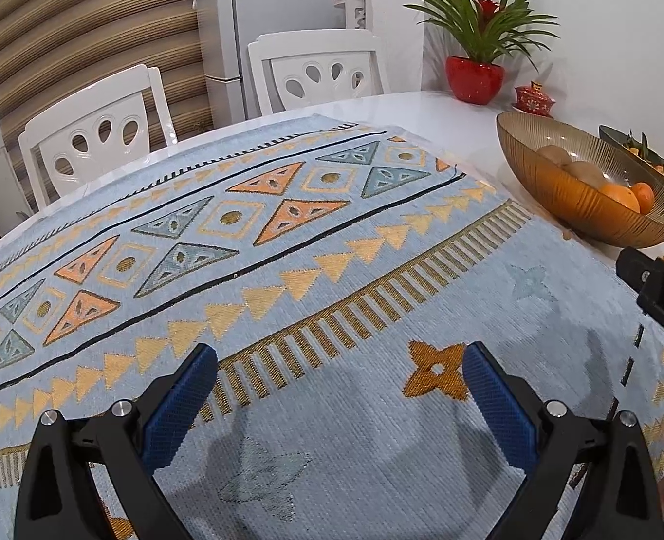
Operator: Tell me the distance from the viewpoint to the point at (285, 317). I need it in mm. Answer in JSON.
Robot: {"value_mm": 173}
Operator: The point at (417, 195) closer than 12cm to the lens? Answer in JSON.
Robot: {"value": false}
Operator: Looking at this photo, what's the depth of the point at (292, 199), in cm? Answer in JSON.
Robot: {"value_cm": 25.9}
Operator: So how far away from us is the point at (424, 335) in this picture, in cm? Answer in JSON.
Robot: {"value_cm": 16.1}
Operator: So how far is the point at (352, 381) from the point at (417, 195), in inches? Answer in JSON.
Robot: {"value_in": 7.2}
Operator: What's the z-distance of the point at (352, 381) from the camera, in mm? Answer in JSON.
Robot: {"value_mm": 143}
